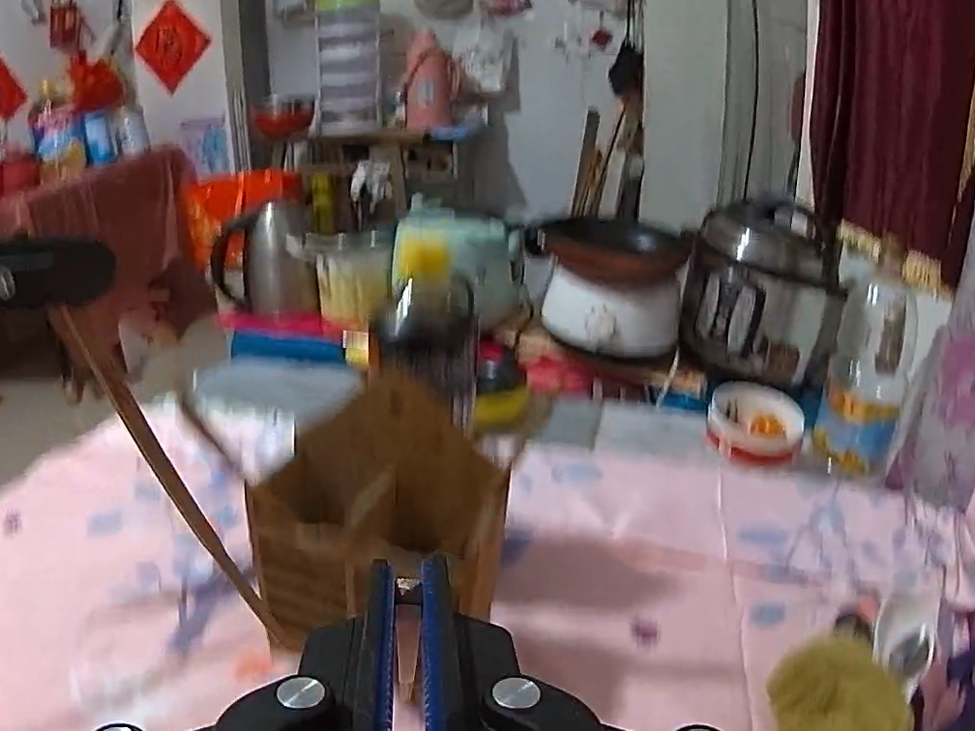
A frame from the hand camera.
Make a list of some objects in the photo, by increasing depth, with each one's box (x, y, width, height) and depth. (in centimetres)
1. clear plastic bottle: [812, 236, 106, 240], 54.1 cm
2. red white bowl: [707, 383, 98, 83], 62.8 cm
3. stainless steel kettle: [680, 198, 164, 193], 74.3 cm
4. white electric pot: [541, 263, 139, 97], 83.2 cm
5. stainless steel kettle: [210, 200, 110, 115], 108.1 cm
6. pink thermos: [400, 29, 62, 102], 185.0 cm

